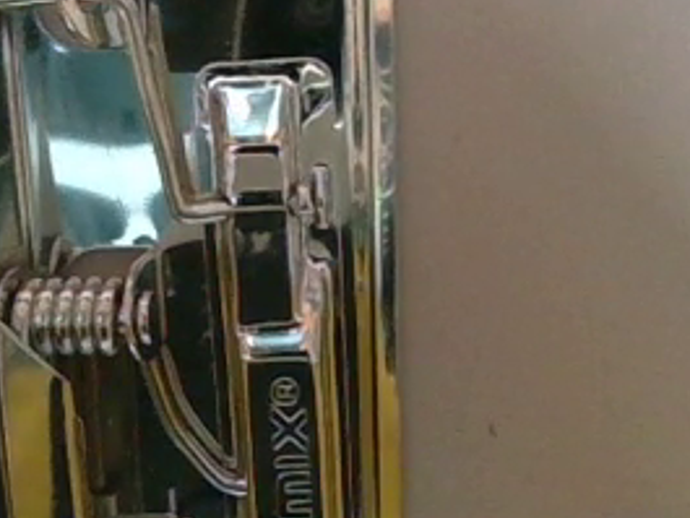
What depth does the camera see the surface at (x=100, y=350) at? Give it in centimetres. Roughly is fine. 9
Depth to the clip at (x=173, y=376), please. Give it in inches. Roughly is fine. 3
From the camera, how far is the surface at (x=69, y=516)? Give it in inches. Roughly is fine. 3
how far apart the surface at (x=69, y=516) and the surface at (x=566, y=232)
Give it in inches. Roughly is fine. 2
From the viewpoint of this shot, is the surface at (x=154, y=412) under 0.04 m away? No
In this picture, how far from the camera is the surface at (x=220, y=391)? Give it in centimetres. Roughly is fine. 9
